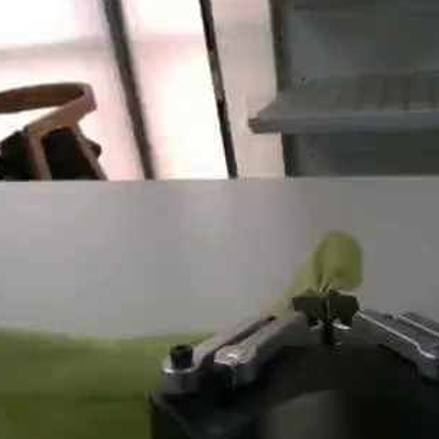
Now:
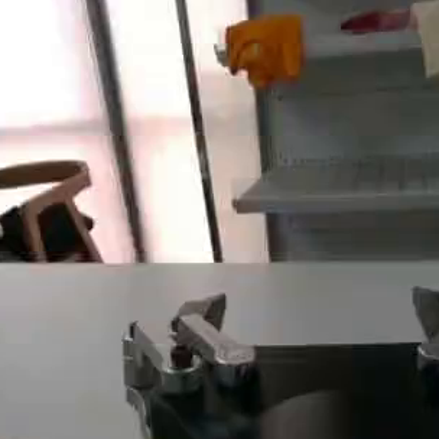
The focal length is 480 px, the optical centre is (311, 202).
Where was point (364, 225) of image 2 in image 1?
[387, 150]
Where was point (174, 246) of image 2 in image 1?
[185, 168]
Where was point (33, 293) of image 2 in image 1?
[32, 212]
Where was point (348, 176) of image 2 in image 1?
[373, 94]
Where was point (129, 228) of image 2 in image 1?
[138, 155]
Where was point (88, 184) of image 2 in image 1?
[93, 107]
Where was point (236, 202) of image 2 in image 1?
[252, 122]
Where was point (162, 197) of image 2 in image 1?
[171, 121]
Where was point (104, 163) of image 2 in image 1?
[109, 84]
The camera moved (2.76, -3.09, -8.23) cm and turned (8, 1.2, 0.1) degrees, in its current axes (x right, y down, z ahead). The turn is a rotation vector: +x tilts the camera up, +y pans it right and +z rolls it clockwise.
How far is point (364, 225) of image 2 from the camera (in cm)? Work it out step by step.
Same point in image 1: (387, 150)
Lens distortion: small
With the camera's turn undone = (387, 150) rotated by (-8, -1.2, -0.1) degrees = (376, 217)
Parallax in x = 376 - 364 = 12 px
Pixels from centre = 376 - 311 = 65 px
Depth = (focal length · move right - pixels from centre · move ahead) / parallax = (480 · 2.76 - 65 · (-8.23)) / 12 = (1324.8 - (-534.95)) / 12 = 1859.75 / 12 = 155.0 cm
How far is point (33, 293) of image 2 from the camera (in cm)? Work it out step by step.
Same point in image 1: (32, 212)
Lens distortion: small
With the camera's turn undone = (32, 212) rotated by (-8, -1.2, -0.1) degrees = (15, 281)
Parallax in x = 15 - 33 = -18 px
Pixels from centre = 15 - 311 = -296 px
Depth = (focal length · move right - pixels from centre · move ahead) / parallax = (480 · 2.76 - (-296) · (-8.23)) / (-18) = (1324.8 - 2436.08) / (-18) = -1111.28 / (-18) = 61.7 cm
